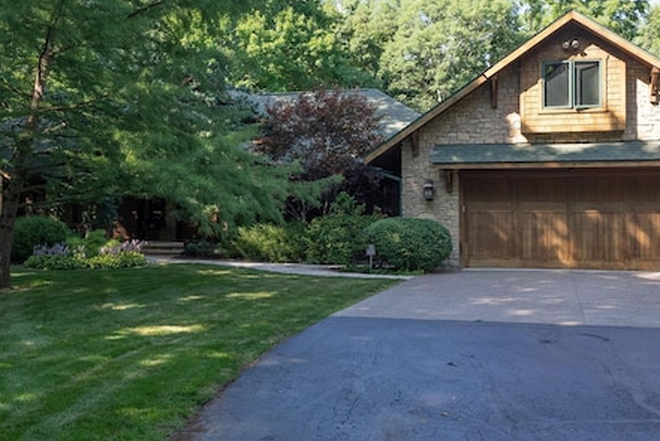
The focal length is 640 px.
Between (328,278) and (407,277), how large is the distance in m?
1.90

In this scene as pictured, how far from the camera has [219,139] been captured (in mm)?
9111

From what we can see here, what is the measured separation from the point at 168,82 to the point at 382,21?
33699 mm

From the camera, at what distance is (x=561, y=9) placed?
38.9m

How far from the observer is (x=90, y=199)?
35.6 feet

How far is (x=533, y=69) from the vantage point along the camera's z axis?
15.8m

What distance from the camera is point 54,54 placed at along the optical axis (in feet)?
28.9

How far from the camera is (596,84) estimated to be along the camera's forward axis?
15.5 meters

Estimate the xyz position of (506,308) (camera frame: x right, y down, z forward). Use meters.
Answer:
(2.71, 1.35, 9.99)

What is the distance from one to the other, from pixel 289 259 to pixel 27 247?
22.9ft

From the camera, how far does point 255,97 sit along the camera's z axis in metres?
23.9

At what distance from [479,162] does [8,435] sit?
507 inches

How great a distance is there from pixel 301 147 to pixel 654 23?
1297 inches

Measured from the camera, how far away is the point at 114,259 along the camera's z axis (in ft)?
50.6

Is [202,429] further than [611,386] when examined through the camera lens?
No

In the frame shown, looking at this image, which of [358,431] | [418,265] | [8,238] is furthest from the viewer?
[418,265]

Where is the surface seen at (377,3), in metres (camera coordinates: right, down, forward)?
(3.26, -14.80, 43.63)

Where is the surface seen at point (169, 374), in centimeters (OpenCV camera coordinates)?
(-145, 140, 584)

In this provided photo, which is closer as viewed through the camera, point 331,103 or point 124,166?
point 124,166

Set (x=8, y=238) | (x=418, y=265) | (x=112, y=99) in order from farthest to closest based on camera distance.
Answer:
(x=418, y=265)
(x=8, y=238)
(x=112, y=99)

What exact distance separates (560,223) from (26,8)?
1299 cm

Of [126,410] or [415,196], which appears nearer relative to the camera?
[126,410]

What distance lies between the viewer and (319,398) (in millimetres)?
5401
